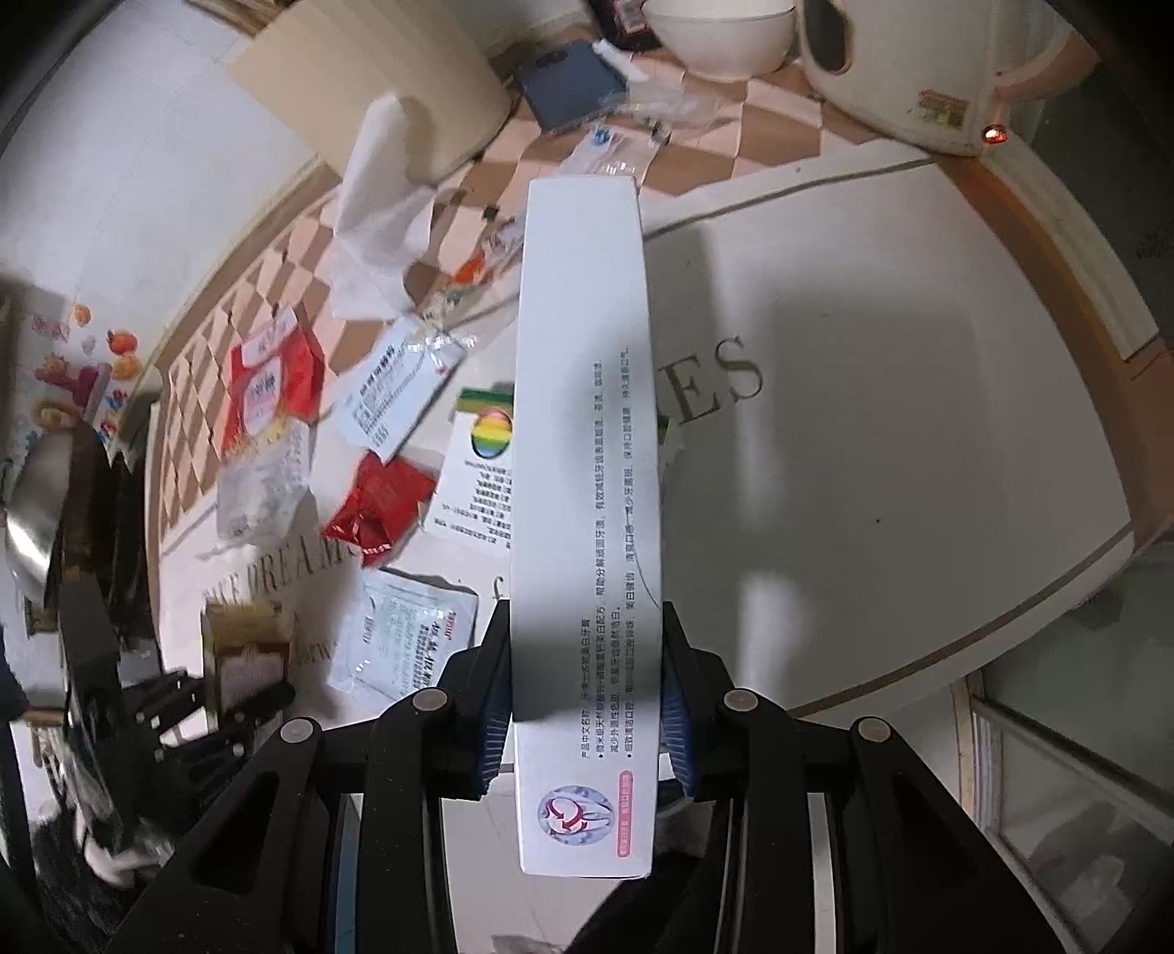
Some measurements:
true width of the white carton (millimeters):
34
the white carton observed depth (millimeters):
103
